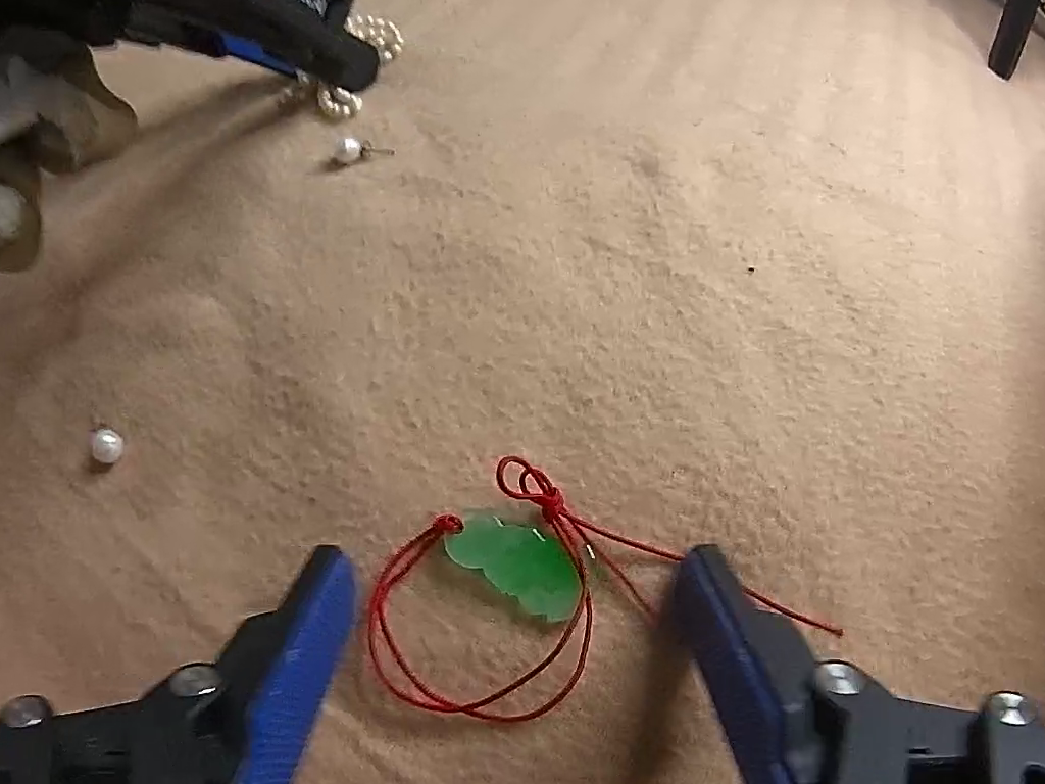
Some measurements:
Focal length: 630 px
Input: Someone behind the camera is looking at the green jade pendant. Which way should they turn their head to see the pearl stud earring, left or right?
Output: left
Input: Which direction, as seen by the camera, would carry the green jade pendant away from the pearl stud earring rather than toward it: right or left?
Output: right
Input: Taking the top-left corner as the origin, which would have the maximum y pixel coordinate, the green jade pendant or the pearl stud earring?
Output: the green jade pendant
